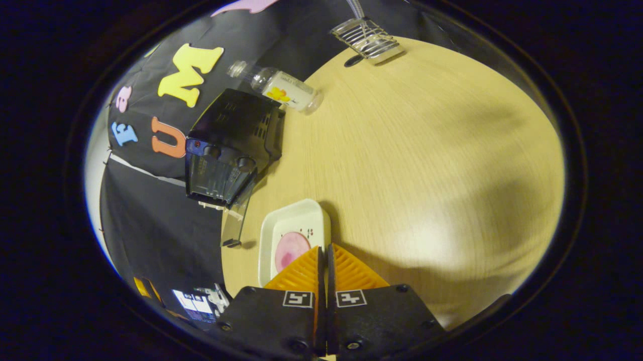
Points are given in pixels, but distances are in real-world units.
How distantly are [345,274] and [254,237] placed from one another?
30.5 centimetres

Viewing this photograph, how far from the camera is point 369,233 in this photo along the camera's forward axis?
0.135 metres

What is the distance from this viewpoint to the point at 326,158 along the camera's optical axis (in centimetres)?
21.3

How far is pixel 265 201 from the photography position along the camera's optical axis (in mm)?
325

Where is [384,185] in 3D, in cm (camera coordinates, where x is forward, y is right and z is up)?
(13.9, 5.6, -0.1)

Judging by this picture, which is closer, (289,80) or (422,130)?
(422,130)

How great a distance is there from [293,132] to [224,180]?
0.355m

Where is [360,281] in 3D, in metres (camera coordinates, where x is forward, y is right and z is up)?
(0.085, 0.024, -0.072)

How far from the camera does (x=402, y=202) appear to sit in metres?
0.122

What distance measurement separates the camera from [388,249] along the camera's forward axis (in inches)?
4.57

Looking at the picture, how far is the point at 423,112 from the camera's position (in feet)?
0.398

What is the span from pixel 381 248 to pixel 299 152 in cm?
21.6

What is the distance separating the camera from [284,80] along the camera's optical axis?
8.36 inches

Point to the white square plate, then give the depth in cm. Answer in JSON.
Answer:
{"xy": [293, 217], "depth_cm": 21.1}

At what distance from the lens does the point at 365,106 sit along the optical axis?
0.601 ft

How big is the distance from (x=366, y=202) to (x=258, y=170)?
0.252m

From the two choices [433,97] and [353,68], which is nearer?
[433,97]

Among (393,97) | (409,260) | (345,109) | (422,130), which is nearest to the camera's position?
(409,260)
